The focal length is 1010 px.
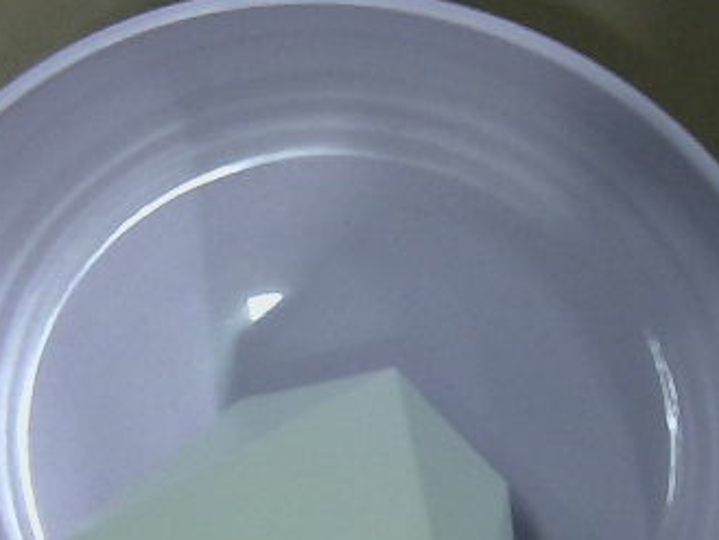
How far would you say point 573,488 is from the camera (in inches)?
8.43

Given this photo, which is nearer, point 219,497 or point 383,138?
point 219,497

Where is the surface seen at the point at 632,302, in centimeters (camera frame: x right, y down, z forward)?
(5.6, 0.7, 20.3)

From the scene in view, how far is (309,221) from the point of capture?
209 millimetres

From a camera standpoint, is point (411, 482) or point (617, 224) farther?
point (617, 224)

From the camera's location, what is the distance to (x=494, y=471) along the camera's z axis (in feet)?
0.699

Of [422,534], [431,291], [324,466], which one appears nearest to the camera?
[422,534]

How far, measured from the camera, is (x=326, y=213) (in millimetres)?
208

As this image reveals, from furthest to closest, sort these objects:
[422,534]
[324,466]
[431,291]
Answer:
[431,291] > [324,466] > [422,534]

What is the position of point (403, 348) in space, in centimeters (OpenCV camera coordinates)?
(0.9, 1.7, 21.2)

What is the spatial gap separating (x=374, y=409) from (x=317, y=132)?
57mm

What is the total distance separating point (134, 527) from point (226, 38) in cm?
9.0

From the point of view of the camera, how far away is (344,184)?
207 mm

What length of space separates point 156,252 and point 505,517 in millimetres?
90

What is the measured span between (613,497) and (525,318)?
45 mm

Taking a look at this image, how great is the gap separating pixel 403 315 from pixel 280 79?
0.053 meters

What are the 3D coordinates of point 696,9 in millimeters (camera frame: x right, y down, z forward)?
(66, -51, 196)

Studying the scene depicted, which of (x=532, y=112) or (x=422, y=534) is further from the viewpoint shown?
(x=532, y=112)

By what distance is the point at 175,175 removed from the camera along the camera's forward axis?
0.209 m

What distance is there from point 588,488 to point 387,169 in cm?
8.1

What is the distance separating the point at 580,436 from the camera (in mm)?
212

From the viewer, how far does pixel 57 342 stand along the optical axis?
0.719 ft

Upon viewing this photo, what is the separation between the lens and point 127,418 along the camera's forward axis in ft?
0.726
